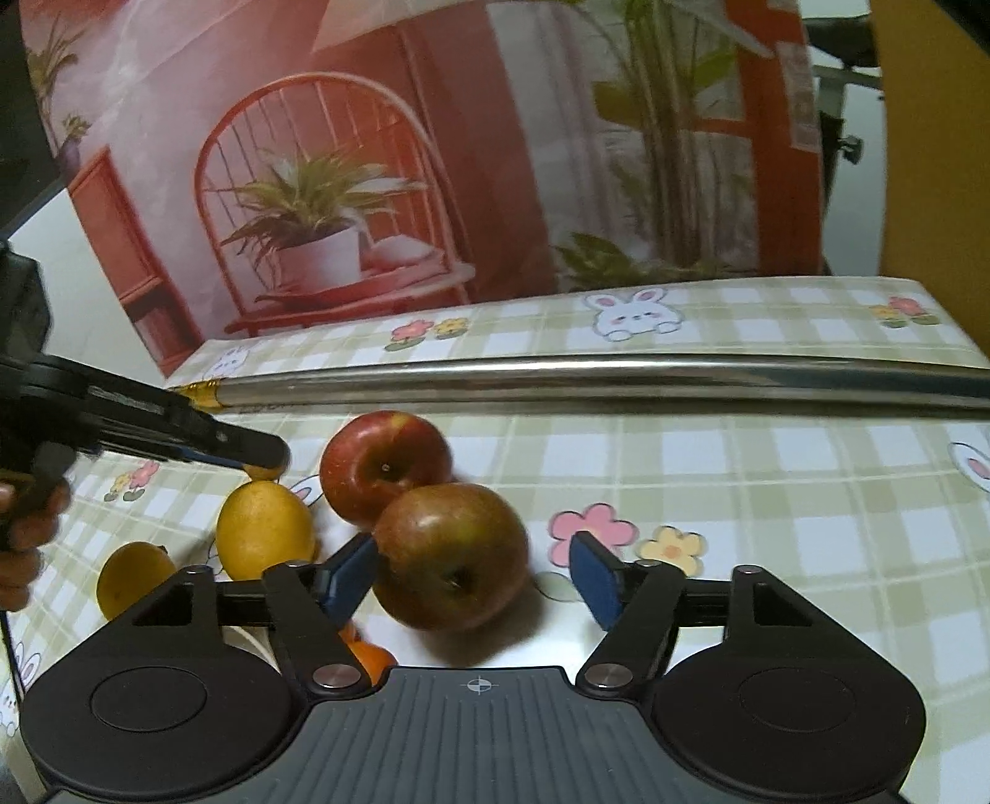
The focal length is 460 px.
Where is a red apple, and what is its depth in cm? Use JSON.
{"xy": [387, 453], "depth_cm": 21.9}
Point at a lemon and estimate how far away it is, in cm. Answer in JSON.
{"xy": [263, 523], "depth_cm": 20.6}
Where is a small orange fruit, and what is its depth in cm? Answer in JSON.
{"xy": [376, 654], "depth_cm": 16.5}
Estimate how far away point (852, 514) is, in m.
0.168
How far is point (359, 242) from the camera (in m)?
0.606
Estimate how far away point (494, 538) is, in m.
0.171
